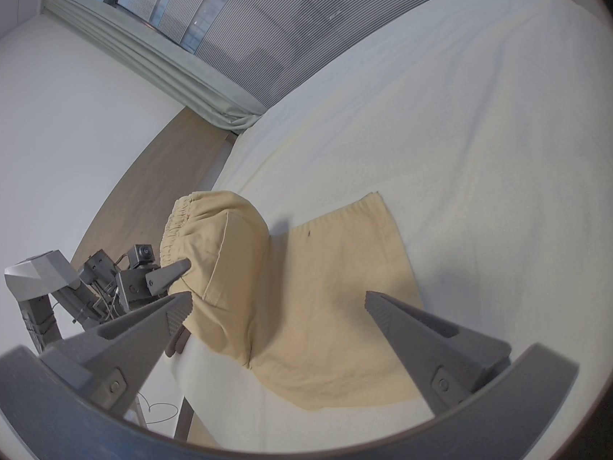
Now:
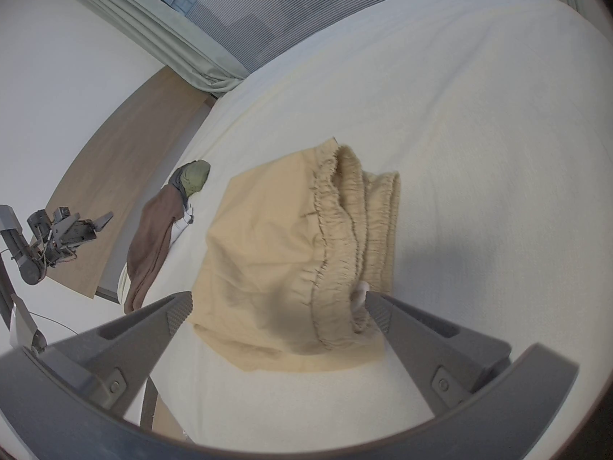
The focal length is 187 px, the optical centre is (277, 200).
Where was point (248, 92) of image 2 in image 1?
[270, 130]
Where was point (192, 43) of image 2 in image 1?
[209, 84]
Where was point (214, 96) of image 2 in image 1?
[235, 133]
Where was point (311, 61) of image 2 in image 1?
[331, 98]
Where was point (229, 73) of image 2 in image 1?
[247, 110]
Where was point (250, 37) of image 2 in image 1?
[263, 73]
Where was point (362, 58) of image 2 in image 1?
[385, 96]
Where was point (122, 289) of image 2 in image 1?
hidden
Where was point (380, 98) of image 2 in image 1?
[412, 144]
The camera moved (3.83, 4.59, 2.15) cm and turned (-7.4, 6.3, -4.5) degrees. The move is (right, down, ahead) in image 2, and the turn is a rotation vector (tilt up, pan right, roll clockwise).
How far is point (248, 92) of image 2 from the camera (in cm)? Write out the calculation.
Same point in image 1: (270, 130)
Lens distortion: too large to triangulate
Depth by eye ≈ 77.1 cm
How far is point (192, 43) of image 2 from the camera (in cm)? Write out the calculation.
Same point in image 1: (209, 84)
Lens distortion: too large to triangulate
Depth by eye ≈ 88.5 cm
